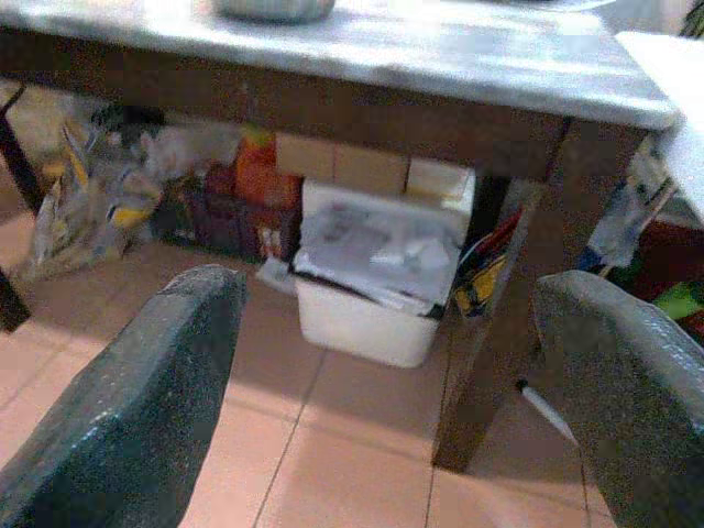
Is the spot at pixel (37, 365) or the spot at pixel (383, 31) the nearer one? The spot at pixel (383, 31), I think.
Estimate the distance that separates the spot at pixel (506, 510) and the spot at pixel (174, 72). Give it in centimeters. They're about 85.7 cm apart.
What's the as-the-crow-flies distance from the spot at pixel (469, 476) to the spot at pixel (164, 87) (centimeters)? Looks like 80.6 cm.
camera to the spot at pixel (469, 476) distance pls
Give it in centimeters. Its depth is about 82.8 cm.
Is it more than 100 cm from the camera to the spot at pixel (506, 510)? No
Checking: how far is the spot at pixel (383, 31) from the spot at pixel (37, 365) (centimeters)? Around 96.8 cm, point to point.
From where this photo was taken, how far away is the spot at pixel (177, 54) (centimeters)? 45.2 cm.
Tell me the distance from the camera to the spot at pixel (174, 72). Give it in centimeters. Looks like 46.6 cm.
